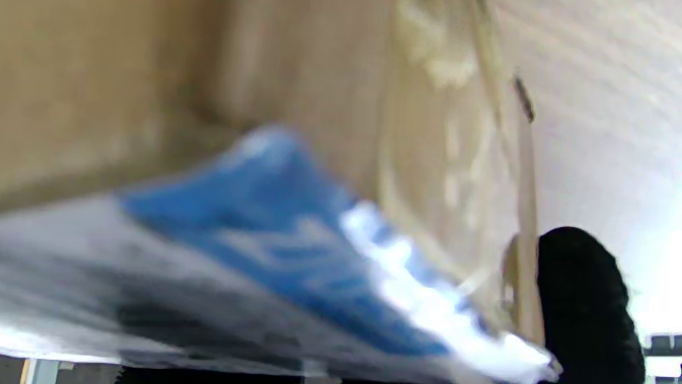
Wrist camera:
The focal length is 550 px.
Work out which of pixel (634,159) and pixel (667,111) is closer to the camera.
=> pixel (667,111)
Can you estimate how far pixel (595,324) is from pixel (673,321)?
=> 0.400 metres
From this vantage point, how far off is pixel (673,321)?
=> 0.453 metres
How far is pixel (563,302) from pixel (616,358)?
=> 0.012 metres
Could you estimate how far pixel (563,302) is from the camera?
=> 0.110 metres
